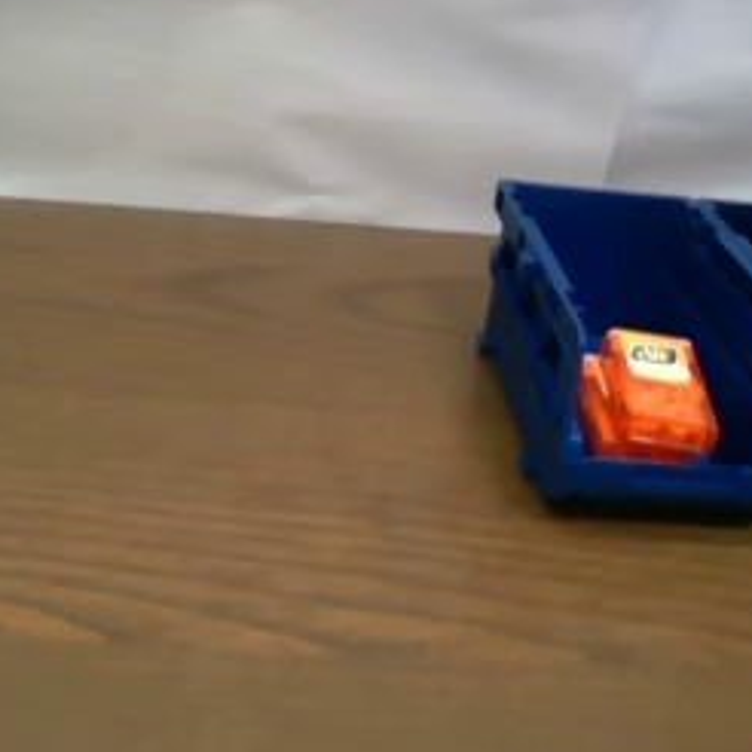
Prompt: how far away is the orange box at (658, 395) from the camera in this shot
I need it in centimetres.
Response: I'd say 39cm.

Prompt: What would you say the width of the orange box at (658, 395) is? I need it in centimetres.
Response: I'd put it at 4cm.

